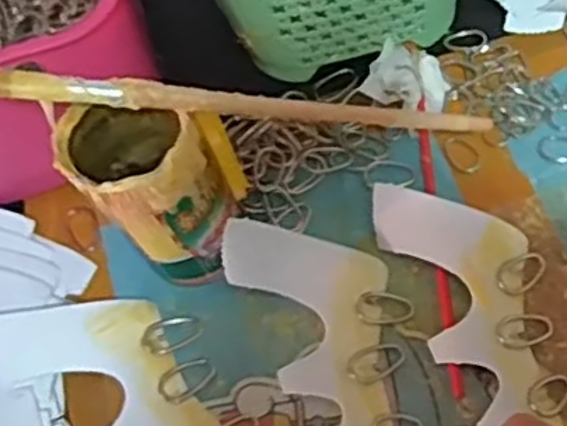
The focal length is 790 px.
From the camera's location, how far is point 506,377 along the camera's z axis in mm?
429

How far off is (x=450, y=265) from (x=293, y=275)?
0.308 feet

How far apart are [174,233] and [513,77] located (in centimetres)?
24.8

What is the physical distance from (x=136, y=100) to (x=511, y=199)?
0.754ft

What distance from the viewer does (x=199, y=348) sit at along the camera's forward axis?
19.01 inches

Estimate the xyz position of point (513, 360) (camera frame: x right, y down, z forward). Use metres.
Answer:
(0.132, 0.085, 0.435)

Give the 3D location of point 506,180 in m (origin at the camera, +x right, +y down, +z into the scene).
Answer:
(0.143, -0.022, 0.493)

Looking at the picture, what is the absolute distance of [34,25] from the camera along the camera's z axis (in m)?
0.508

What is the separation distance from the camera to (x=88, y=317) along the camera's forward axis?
48.8cm

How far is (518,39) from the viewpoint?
1.786 feet

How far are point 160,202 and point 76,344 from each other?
12.0cm

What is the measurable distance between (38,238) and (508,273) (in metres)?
0.296

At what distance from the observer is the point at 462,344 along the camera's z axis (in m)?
0.444

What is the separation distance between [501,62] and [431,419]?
0.251 meters

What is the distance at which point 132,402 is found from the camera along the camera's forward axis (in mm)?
475

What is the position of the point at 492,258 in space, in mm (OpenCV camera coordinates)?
(125, 27, 457)

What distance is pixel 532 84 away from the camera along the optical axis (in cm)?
52.1

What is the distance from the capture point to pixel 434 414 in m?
0.434
